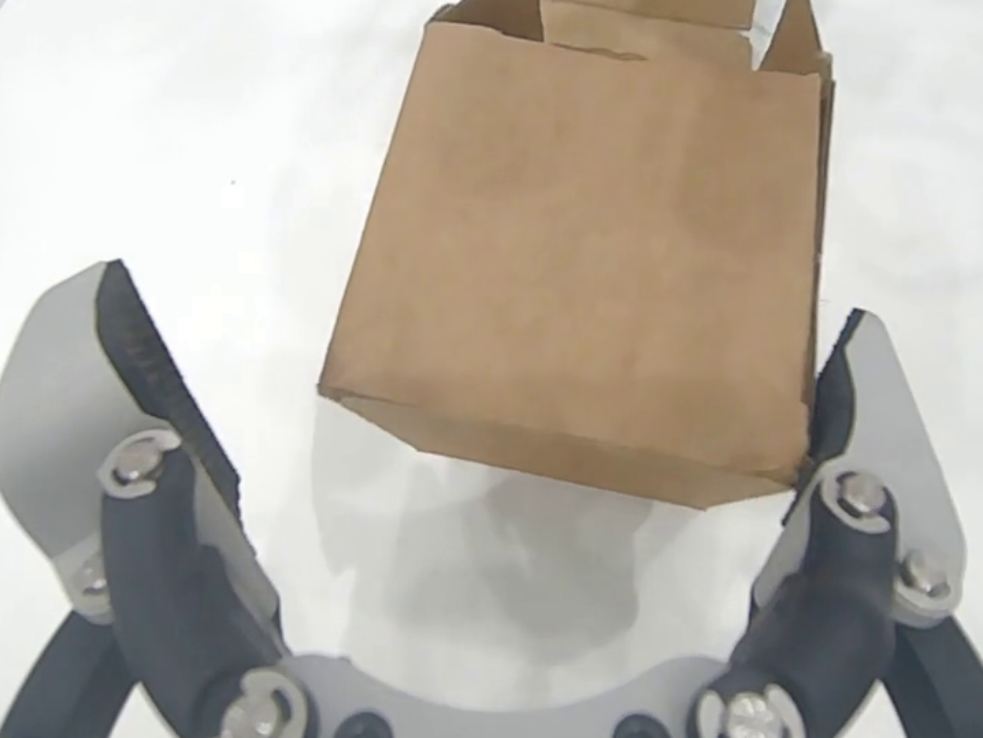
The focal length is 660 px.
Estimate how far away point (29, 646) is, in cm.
17.1
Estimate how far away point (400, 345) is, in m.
0.10
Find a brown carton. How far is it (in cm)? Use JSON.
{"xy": [583, 281], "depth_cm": 10.0}
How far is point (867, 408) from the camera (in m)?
0.10
